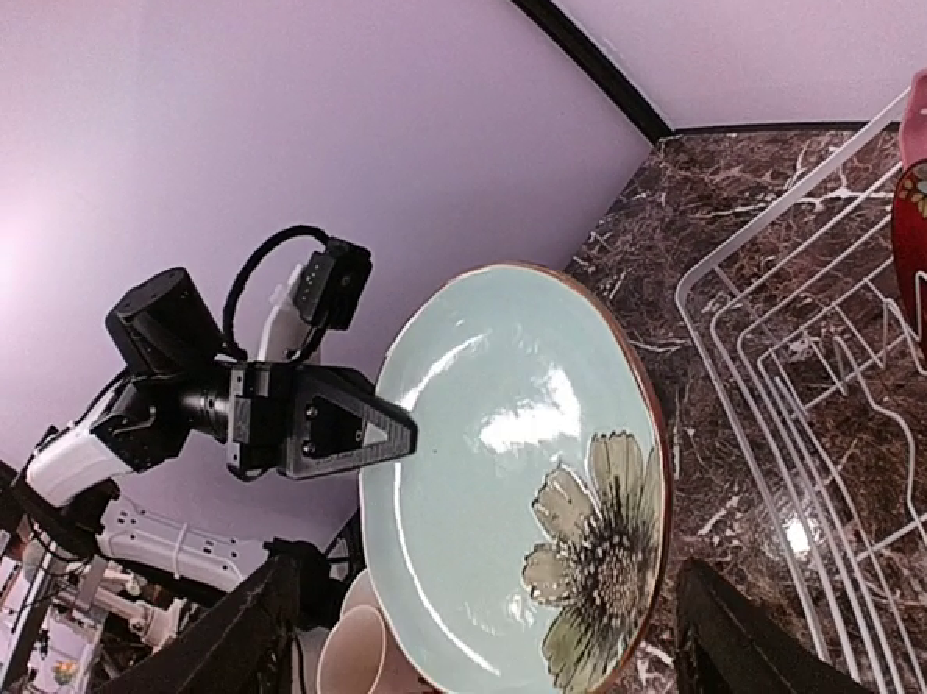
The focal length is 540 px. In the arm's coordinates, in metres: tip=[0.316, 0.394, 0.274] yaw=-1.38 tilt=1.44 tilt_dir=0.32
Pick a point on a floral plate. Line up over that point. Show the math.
Floral plate: at (518, 534)
Spot straight below the gripper: (837, 686)
Error right in the picture ≈ -0.062 m
Error up in the picture ≈ 0.073 m
Picture right, in the arm's axes = (cos(yaw), sin(yaw)) = (cos(-1.38), sin(-1.38)) = (0.190, -0.982)
Picture up, in the arm's axes = (-sin(yaw), cos(yaw)) = (0.982, 0.190)
Move = error right × picture right + error up × picture up = -0.062 × (0.190, -0.982) + 0.073 × (0.982, 0.190) = (0.060, 0.075) m
New position = tip + move = (0.316, 0.394) + (0.060, 0.075) = (0.376, 0.469) m
Distance to move = √(0.060² + 0.075²) = 0.096 m
Already lined up (within 0.02 m)? 0.096 ≥ 0.02, so no
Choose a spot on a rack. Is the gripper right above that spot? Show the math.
Rack: at (816, 367)
Spot straight below the gripper: (837, 686)
Error right in the picture ≈ 0.073 m (measured parallel to the ground, though from here the point appears left of the landing spot)
Error up in the picture ≈ 0.210 m
Picture right, in the arm's axes = (cos(yaw), sin(yaw)) = (cos(-1.38), sin(-1.38)) = (0.190, -0.982)
Picture up, in the arm's axes = (-sin(yaw), cos(yaw)) = (0.982, 0.190)
Move = error right × picture right + error up × picture up = 0.073 × (0.190, -0.982) + 0.210 × (0.982, 0.190) = (0.220, -0.032) m
New position = tip + move = (0.316, 0.394) + (0.220, -0.032) = (0.536, 0.362) m
Distance to move = √(0.220² + (-0.032)²) = 0.222 m
Lined up (within 0.02 m)? 0.222 ≥ 0.02, so no
